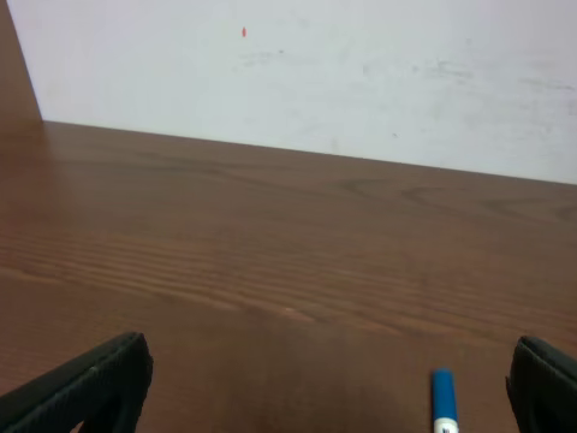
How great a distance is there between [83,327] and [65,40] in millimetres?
503

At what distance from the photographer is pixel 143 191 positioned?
0.51m

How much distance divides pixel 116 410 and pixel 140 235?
0.37 metres

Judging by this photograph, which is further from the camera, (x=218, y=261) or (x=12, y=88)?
(x=12, y=88)

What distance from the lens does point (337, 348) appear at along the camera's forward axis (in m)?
0.30

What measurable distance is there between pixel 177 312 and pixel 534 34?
0.54m

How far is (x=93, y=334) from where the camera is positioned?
31.7 centimetres

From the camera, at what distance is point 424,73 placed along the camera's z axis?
0.53 m

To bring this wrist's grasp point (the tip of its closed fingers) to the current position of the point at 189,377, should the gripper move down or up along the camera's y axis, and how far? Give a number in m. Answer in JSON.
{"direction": "down", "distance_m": 0.080}

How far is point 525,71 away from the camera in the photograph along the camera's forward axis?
19.61 inches

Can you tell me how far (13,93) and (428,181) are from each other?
65.6 centimetres

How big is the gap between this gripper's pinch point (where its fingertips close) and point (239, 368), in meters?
0.21

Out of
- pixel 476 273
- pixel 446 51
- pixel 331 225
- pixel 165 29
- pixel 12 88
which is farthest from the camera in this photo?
pixel 12 88

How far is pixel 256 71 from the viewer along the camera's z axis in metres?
0.59

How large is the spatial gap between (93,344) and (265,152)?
15.44 inches

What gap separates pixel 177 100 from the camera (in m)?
0.64

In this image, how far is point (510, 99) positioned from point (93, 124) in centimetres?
66.7

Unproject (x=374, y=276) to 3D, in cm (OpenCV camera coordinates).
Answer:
(8.5, 5.8, 37.8)

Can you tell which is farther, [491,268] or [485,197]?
[485,197]

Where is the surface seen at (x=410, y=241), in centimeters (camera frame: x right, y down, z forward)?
(13.8, 2.8, 42.8)

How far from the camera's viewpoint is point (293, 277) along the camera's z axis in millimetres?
377

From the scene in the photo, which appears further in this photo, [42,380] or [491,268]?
[491,268]

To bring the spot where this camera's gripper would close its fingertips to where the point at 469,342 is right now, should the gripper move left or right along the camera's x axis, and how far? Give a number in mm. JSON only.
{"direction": "right", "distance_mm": 141}

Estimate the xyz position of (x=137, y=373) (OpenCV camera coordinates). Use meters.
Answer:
(-0.035, 0.037, 0.095)

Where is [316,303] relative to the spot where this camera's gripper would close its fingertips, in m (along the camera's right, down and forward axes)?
(0.017, 0.044, 0.252)

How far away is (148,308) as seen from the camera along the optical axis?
342mm

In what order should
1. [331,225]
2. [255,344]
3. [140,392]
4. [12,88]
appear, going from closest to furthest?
[140,392] → [255,344] → [331,225] → [12,88]
